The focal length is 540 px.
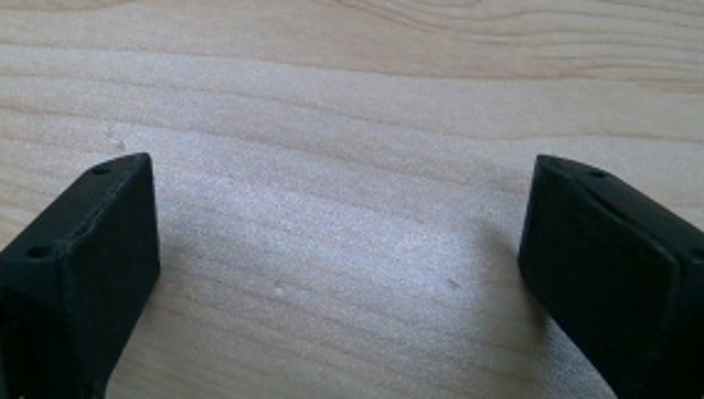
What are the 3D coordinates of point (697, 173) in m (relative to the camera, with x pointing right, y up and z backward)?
(0.074, 0.006, -0.123)

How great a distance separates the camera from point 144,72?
0.121 metres

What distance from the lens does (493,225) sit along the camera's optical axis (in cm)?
11.3

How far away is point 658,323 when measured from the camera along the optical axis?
68mm

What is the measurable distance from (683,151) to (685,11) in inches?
1.74

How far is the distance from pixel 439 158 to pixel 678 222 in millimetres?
52

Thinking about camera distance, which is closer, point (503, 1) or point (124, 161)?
point (124, 161)

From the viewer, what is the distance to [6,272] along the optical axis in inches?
2.32

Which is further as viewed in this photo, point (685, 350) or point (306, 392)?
point (306, 392)

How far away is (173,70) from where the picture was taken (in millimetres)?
122

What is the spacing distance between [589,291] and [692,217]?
55 mm

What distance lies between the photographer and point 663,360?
0.227 ft

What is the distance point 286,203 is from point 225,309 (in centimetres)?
2.5

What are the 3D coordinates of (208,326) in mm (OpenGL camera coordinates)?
(-27, -24, -98)

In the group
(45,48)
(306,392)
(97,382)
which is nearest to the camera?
(97,382)

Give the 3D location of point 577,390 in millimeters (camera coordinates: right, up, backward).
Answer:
(40, -34, -101)

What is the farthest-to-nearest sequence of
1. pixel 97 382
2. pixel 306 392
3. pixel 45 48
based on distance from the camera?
pixel 45 48 > pixel 306 392 > pixel 97 382

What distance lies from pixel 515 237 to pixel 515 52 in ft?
0.159

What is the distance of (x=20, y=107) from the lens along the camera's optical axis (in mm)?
113

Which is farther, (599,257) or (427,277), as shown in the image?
(427,277)

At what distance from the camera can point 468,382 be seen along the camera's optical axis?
0.099 meters

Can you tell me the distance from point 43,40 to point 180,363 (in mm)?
86

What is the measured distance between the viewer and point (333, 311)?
10.2cm
